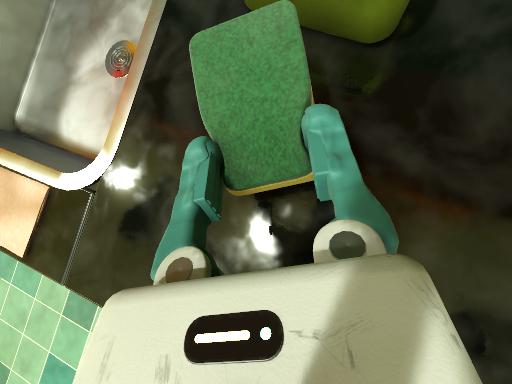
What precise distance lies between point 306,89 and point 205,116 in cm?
5.2

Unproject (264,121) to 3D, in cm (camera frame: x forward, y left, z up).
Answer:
(11.9, -0.4, 3.4)

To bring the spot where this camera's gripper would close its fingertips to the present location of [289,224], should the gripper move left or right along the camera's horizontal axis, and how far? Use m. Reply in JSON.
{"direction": "right", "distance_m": 0.021}

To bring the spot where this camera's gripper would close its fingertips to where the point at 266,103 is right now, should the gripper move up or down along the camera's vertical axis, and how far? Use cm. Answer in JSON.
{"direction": "up", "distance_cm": 1.8}

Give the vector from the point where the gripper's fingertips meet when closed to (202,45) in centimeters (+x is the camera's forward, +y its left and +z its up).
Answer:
(1.0, 3.1, 5.4)

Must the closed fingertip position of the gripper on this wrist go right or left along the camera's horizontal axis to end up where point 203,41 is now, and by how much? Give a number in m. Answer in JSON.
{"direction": "left", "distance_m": 0.031}

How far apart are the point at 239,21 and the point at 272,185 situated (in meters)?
0.087

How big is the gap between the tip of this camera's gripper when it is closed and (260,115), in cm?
1.3

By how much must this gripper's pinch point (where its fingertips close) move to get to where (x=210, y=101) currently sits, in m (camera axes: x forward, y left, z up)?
(0.005, 0.026, 0.022)

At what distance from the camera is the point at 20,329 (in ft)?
4.310

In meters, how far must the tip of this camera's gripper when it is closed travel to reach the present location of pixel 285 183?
0.026

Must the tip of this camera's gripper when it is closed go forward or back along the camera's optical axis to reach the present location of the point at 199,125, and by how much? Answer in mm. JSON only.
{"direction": "forward", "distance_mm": 75}

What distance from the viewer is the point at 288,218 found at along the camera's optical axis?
0.563 feet

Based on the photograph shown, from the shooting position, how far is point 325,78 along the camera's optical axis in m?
0.174

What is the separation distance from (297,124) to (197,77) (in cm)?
6.1

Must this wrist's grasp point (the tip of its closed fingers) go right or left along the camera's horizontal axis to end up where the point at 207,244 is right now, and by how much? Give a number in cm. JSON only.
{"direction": "left", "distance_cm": 4.0}

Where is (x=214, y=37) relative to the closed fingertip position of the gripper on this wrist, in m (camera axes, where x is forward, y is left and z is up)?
(0.009, 0.025, 0.057)

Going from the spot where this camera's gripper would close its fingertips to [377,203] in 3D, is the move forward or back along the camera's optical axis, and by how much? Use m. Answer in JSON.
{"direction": "back", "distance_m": 0.049}

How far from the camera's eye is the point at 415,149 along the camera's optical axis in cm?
15.6

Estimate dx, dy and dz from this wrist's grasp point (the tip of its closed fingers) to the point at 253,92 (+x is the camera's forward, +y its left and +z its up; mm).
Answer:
(1, 4, 25)
